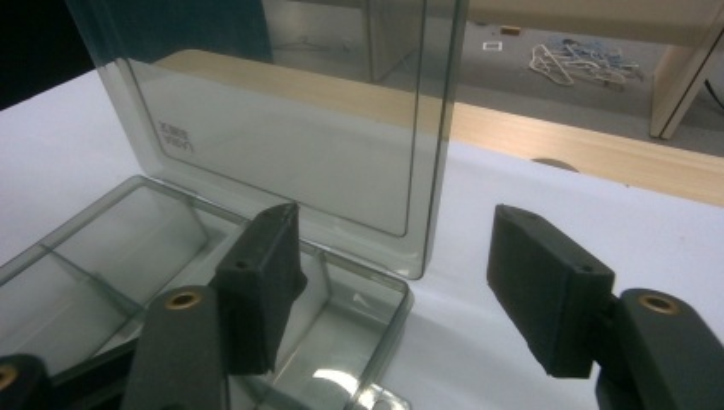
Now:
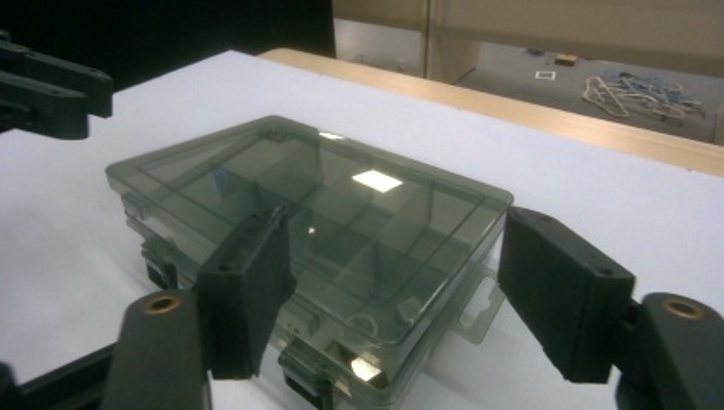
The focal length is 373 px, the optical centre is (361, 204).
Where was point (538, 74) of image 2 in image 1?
[485, 45]
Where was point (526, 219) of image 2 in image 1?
on the gripper
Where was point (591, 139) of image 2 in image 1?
[528, 146]
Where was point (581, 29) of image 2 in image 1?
[522, 0]
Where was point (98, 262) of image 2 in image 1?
out of view
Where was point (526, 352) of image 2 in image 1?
out of view
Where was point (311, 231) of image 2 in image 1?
hidden
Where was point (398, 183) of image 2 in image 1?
hidden
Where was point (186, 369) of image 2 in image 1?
on the gripper
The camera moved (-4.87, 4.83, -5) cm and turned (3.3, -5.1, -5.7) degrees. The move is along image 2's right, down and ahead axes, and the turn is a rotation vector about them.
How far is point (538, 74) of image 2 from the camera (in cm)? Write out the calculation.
Match in image 1: (485, 45)
Lens distortion: small
With the camera's turn undone = (485, 45) rotated by (-3.3, 5.1, 5.7) degrees = (534, 79)
Shift in y = 79 − 74 = 5 px, too small to triangulate
Depth ≈ 204.9 cm
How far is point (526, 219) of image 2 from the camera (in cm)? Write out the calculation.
Match in image 1: it moves with the camera, so can't triangulate
Depth ≈ 9.1 cm
